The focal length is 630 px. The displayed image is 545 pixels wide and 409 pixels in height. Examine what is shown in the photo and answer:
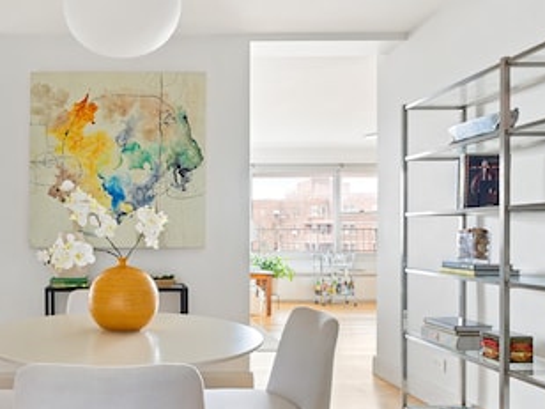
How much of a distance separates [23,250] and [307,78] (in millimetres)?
3049

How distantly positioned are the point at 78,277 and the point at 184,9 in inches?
71.0

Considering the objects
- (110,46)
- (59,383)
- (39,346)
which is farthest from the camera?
(110,46)

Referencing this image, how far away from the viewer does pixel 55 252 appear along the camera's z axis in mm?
2058

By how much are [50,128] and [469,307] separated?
2734mm

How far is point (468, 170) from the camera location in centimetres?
307

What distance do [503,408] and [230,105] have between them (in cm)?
250

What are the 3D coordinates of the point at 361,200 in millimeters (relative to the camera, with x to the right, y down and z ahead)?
(1353, -45, 10242)

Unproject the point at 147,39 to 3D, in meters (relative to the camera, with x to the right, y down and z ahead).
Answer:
(-0.42, -0.55, 2.08)

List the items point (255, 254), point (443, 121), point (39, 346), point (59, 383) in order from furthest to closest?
point (255, 254) → point (443, 121) → point (39, 346) → point (59, 383)

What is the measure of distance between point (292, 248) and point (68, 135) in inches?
251

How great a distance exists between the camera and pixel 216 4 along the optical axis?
3680mm

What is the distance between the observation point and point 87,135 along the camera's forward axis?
4.01 meters

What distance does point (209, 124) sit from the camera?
4.20 m

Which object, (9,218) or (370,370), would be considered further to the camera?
(370,370)

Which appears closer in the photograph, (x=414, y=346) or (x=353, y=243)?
(x=414, y=346)

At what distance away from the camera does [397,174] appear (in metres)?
4.41

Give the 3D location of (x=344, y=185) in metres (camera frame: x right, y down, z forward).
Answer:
(1.08, -0.30, 10.21)

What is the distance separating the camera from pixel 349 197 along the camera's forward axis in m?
10.2

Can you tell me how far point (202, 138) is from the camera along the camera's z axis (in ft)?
13.7

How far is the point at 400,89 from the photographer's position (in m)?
4.40

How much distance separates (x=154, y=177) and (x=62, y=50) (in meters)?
1.05

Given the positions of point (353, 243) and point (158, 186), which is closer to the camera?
point (158, 186)
